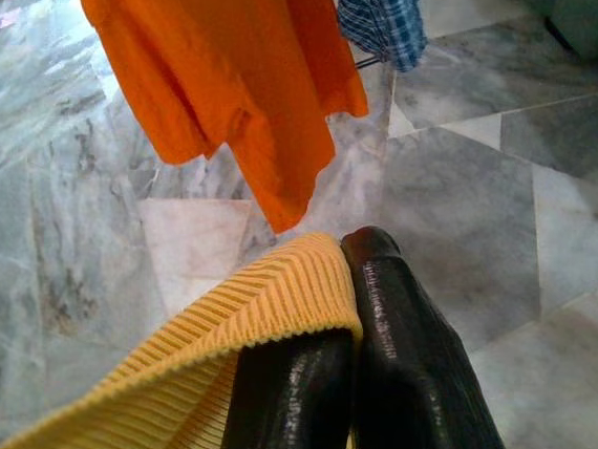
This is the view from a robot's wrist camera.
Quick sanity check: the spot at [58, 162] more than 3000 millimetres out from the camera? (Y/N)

N

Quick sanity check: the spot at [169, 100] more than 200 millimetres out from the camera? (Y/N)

Y

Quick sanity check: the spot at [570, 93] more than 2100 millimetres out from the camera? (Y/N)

N

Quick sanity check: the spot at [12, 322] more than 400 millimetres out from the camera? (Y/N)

Y

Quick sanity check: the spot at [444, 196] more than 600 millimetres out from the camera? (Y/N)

Y

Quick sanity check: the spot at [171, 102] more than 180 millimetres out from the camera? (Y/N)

Y

